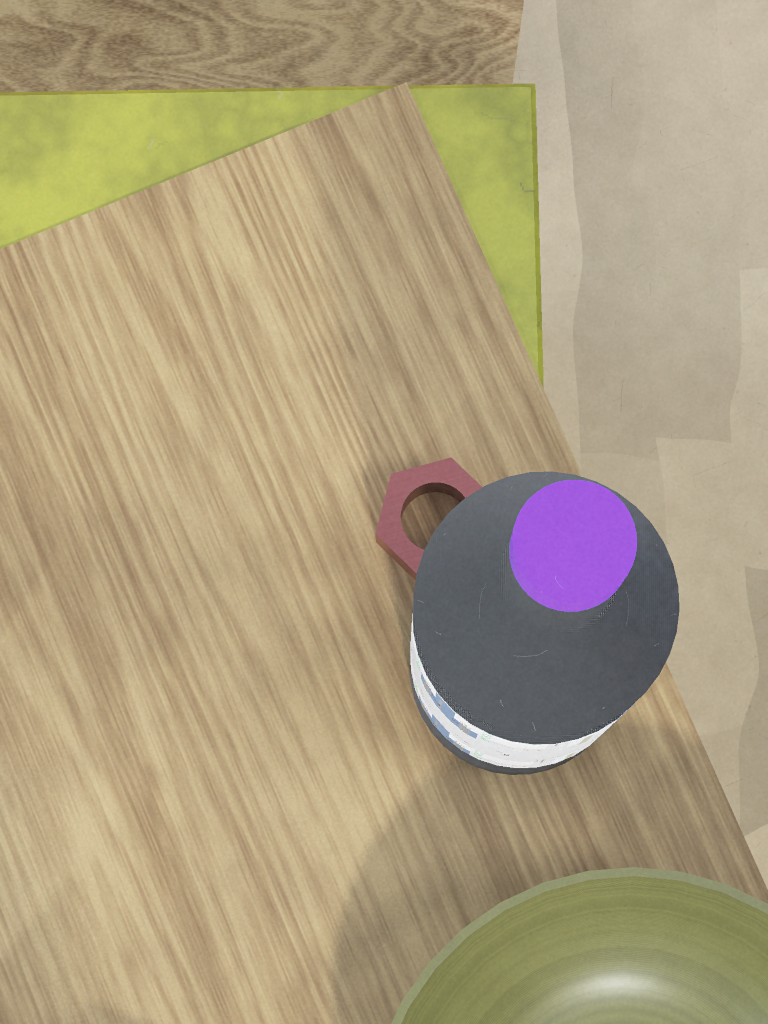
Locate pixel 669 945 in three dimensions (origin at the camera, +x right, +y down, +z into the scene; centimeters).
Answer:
(9.9, 15.0, 87.0)

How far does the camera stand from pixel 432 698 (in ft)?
2.580

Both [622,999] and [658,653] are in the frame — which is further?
[622,999]

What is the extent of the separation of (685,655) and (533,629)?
1.058 m

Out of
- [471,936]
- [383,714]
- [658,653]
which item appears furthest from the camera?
[383,714]

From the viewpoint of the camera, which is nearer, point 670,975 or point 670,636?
point 670,636

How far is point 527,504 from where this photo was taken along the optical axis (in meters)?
0.608

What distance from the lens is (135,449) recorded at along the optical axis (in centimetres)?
91.7

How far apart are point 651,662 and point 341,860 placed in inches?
8.70

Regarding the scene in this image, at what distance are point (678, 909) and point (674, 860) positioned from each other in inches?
1.41

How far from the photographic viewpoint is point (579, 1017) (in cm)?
87.9

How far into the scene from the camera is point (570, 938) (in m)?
0.868

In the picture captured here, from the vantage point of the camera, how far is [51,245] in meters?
0.930

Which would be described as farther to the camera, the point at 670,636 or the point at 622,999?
the point at 622,999

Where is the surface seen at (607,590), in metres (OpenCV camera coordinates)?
(0.054, 0.019, 0.604)

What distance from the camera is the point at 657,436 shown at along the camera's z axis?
1732 millimetres

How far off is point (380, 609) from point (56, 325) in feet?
0.520

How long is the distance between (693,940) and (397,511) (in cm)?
18.1

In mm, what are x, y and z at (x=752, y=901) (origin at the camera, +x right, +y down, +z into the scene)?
(123, 130, 841)

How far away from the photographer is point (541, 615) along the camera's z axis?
0.640m

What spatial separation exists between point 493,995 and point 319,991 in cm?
6.3

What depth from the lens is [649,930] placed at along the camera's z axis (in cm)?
86.7

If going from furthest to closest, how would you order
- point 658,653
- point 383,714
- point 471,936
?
point 383,714
point 471,936
point 658,653
